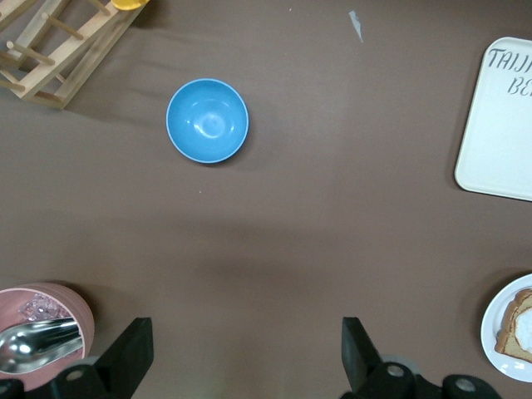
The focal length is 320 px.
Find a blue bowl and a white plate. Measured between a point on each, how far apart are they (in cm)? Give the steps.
Blue bowl: at (208, 120), depth ~ 55.7 cm
White plate: at (518, 369), depth ~ 61.9 cm
Offset across the image ~ 74.9 cm
Depth offset = 61.9 - 55.7 = 6.2 cm
Total distance = sqrt(offset across the image**2 + depth offset**2) = sqrt(74.9**2 + 6.2**2) = 75.2 cm
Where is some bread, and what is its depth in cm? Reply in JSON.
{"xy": [514, 338], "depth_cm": 59.6}
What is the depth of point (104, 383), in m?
0.108
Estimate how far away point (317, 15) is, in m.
0.544
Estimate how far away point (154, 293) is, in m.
0.621
